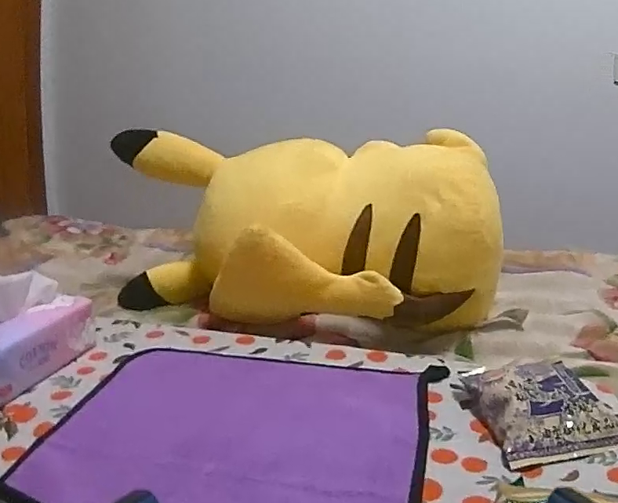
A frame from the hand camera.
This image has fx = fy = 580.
How much further from the lens than the point at column 163, row 486 is the point at column 35, row 135? (in meters) Roughly is fine.
1.6 m.
How much further from the lens than the point at column 467, row 122 is the point at column 85, row 101? (in meters) Roughly is fine.
0.3 m.
How much further from the lens than the point at column 597, row 83 is the point at column 79, row 43? (in meters) Roughly is fine.
0.4 m.
Please determine how far apart the point at column 388, row 266 and the point at column 597, row 83 are. (in meters) Roughly is fine.
1.2 m.
does the point at column 388, row 266 sit further than 0.3 m away from the lens
Answer yes or no.
Yes.
How far is the point at column 85, row 101 away from the point at column 163, row 486? (in meters) Roughly is fine.
1.9 m.
